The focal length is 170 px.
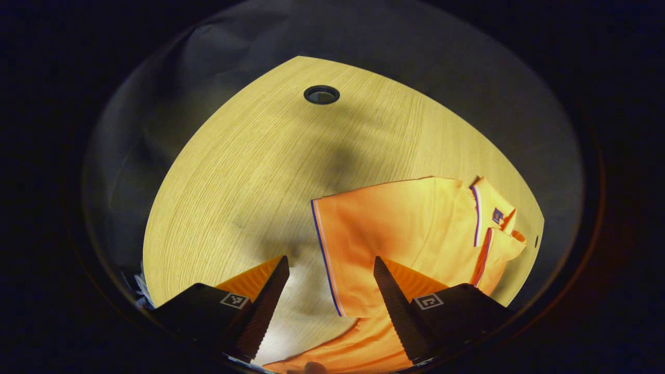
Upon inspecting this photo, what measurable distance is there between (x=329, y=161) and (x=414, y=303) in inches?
6.95

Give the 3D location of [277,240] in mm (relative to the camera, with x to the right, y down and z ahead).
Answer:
(-58, 59, 162)

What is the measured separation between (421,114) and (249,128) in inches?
11.11

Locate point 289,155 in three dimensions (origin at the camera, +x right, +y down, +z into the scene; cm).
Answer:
(-5.1, -4.8, 18.9)

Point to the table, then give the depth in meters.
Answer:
(244, 171), 0.177 meters

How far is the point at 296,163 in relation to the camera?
0.187 metres

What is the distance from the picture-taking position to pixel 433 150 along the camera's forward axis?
0.214 meters

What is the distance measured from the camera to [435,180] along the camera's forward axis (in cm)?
19.9

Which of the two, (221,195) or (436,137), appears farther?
(436,137)

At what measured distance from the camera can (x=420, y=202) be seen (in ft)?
0.616

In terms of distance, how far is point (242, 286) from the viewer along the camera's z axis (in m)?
0.085

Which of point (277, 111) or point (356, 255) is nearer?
point (356, 255)

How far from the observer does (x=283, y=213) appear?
170 mm

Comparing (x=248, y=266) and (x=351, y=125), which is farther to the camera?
(x=351, y=125)

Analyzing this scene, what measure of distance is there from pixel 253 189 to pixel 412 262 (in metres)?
0.210

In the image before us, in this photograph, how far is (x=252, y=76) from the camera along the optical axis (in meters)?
0.308

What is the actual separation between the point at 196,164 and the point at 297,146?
148 mm

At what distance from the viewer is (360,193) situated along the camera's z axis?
0.602 feet
